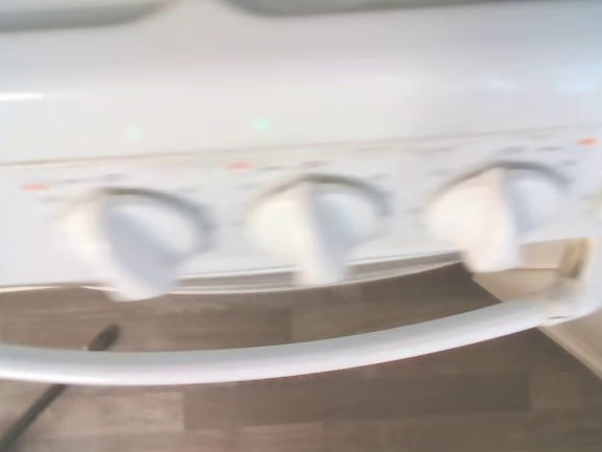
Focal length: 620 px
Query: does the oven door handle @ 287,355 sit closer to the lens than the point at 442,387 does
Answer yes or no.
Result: yes
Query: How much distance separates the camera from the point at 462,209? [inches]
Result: 9.3 inches
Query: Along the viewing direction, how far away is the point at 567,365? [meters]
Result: 1.111 meters
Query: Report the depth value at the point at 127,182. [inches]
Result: 8.6 inches
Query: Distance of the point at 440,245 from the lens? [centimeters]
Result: 27.6 centimeters
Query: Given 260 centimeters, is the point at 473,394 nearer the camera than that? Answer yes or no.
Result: yes
